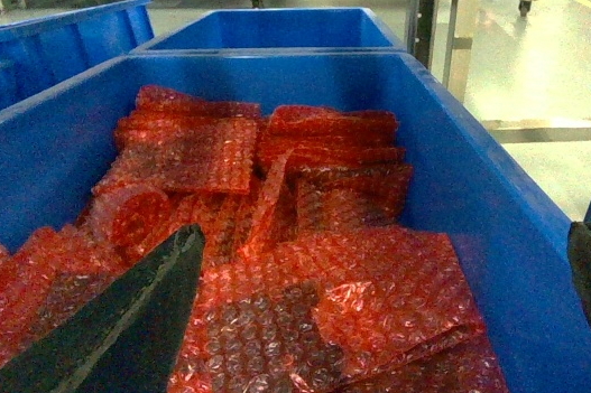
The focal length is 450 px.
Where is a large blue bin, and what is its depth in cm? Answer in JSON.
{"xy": [328, 34], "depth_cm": 99.9}
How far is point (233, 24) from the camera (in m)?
0.974
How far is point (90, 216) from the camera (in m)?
0.372
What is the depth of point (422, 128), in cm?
40.5
